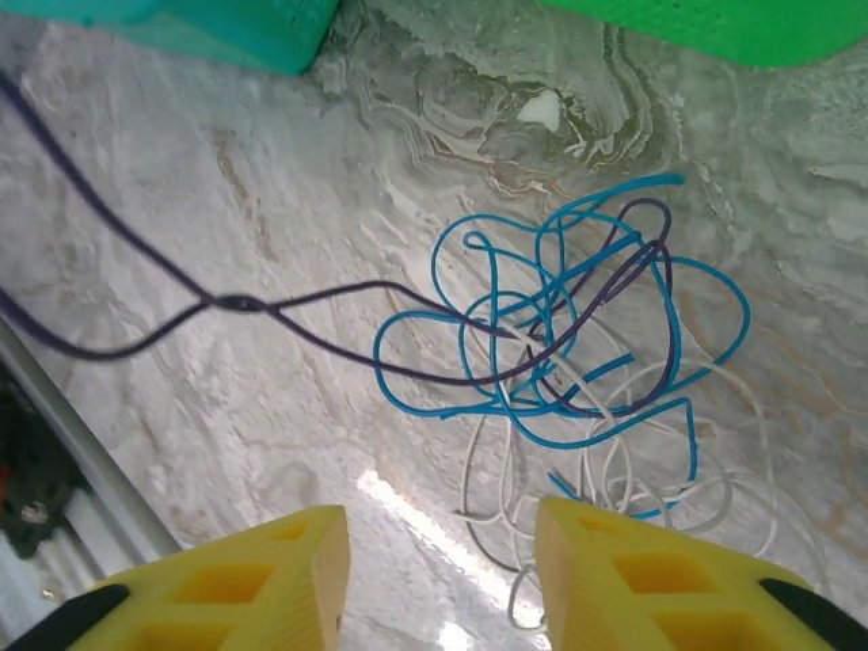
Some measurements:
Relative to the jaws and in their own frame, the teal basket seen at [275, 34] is 9cm to the left, 9cm up and 25cm forward.
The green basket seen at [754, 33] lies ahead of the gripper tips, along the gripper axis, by 13cm.
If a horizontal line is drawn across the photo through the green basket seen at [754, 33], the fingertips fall below it.
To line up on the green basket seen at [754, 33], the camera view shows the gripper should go up.
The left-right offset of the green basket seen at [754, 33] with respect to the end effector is 10cm to the right.
